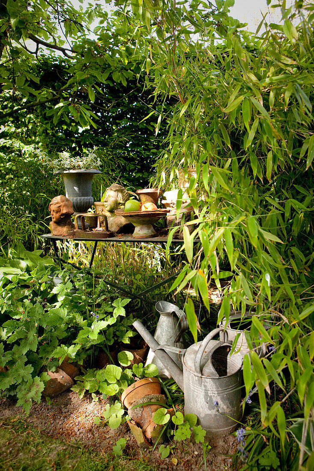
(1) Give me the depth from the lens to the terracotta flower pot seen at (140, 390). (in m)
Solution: Approx. 1.7 m
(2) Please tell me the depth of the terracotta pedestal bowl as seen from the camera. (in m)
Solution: Approx. 1.9 m
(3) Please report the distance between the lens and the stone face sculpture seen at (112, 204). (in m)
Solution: Approx. 2.0 m
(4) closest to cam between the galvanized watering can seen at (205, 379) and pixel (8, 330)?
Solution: The galvanized watering can seen at (205, 379)
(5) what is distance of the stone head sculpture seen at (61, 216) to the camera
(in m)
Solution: Approx. 2.1 m
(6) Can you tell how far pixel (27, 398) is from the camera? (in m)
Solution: Approx. 1.7 m
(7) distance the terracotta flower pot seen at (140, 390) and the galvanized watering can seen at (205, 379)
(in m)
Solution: Approx. 0.3 m
